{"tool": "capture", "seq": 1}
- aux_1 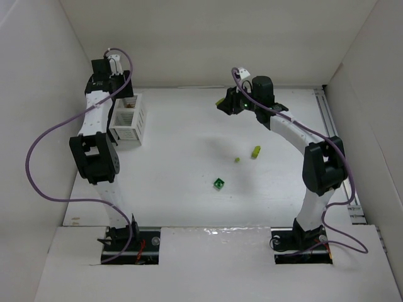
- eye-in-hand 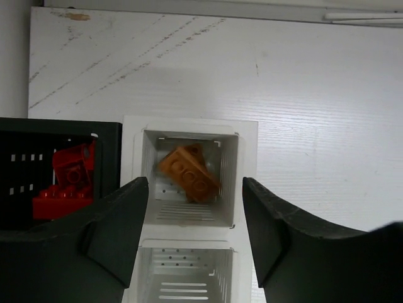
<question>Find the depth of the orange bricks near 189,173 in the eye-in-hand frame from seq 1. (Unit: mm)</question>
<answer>278</answer>
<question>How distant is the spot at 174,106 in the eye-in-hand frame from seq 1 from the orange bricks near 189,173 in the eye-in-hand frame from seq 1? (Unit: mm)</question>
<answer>97</answer>
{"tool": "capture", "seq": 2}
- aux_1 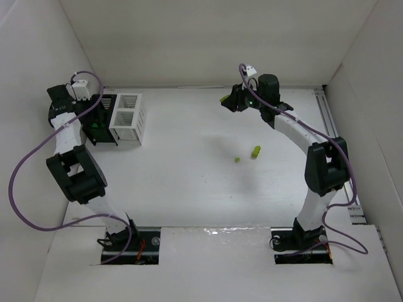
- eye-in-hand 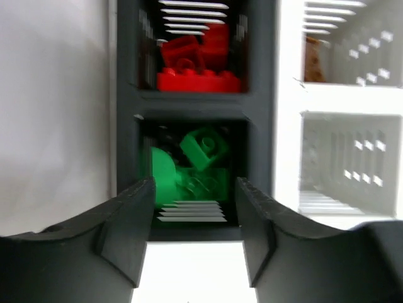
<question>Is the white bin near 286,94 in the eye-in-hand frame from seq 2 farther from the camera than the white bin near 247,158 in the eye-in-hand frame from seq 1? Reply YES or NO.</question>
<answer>NO.</answer>
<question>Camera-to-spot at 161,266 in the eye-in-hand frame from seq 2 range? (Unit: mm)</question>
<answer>224</answer>
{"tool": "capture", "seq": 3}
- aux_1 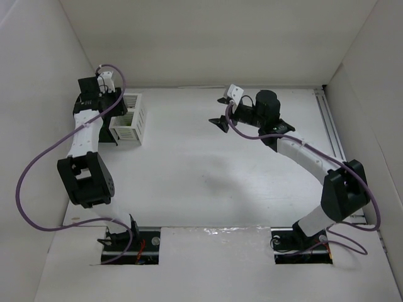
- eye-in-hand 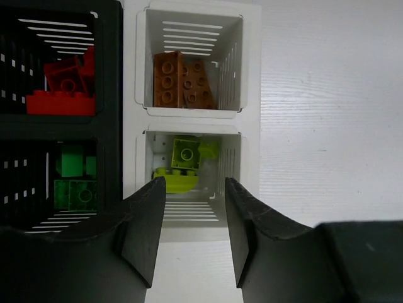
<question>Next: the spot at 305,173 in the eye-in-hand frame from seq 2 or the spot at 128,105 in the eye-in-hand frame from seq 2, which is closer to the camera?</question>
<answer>spot at 128,105 in the eye-in-hand frame from seq 2</answer>
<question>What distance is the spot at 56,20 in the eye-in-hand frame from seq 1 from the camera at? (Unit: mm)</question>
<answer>312</answer>
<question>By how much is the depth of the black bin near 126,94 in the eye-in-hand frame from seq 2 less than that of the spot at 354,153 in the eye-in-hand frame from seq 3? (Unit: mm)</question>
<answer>186</answer>
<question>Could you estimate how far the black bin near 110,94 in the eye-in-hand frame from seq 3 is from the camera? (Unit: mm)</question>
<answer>181</answer>
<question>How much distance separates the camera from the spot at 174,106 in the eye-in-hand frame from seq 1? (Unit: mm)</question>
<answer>321</answer>
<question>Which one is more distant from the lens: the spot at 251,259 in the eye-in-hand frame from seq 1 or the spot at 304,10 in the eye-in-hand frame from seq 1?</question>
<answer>spot at 304,10 in the eye-in-hand frame from seq 1</answer>
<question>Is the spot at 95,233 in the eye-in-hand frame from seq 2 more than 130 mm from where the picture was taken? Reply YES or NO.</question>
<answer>NO.</answer>
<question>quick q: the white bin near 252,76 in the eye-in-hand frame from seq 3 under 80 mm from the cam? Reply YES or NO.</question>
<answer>NO.</answer>
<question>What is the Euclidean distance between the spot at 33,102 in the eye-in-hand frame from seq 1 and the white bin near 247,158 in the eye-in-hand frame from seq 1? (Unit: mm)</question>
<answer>284</answer>
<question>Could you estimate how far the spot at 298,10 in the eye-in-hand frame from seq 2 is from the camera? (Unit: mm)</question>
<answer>164</answer>
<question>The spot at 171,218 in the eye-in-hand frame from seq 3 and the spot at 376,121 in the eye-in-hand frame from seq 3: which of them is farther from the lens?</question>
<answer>spot at 376,121 in the eye-in-hand frame from seq 3</answer>
